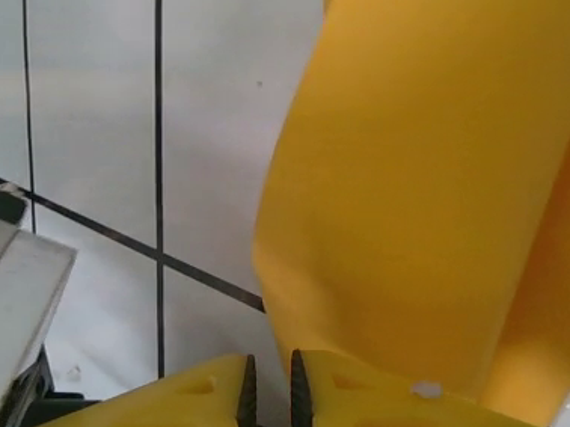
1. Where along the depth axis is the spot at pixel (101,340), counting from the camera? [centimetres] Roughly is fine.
It's about 23 centimetres away.
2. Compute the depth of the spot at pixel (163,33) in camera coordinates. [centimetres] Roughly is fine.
Looks like 17 centimetres.
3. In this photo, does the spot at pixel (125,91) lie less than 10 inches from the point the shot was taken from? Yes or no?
yes
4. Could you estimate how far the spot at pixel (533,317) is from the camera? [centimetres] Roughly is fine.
Around 11 centimetres.
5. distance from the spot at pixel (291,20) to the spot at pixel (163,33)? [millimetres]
About 52 millimetres apart.
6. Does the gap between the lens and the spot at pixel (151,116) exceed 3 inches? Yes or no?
yes
